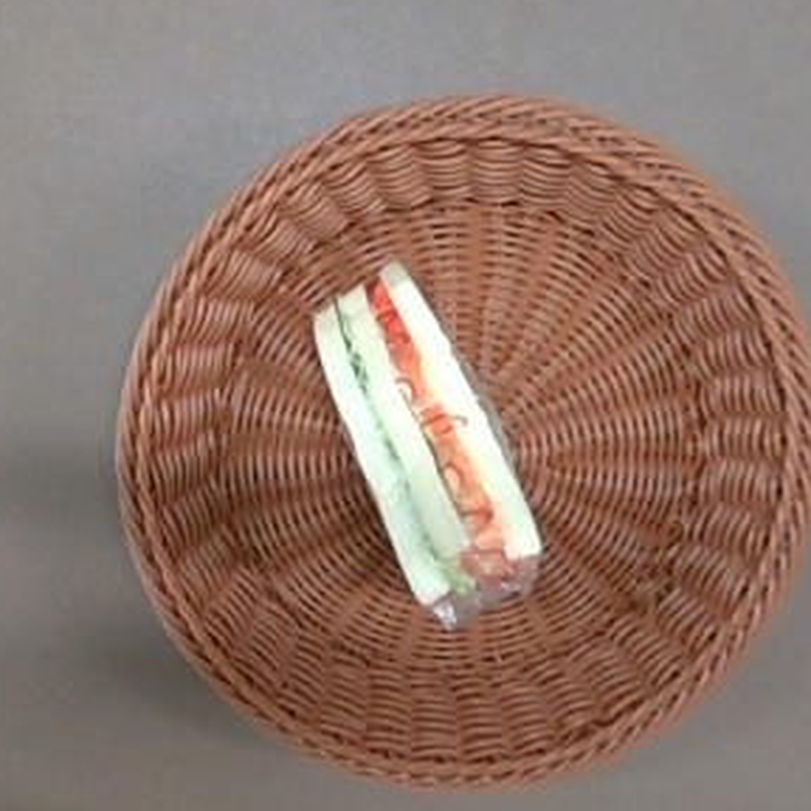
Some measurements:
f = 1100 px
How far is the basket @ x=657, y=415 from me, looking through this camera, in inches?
19.3 inches.

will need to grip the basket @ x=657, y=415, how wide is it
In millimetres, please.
289 millimetres.

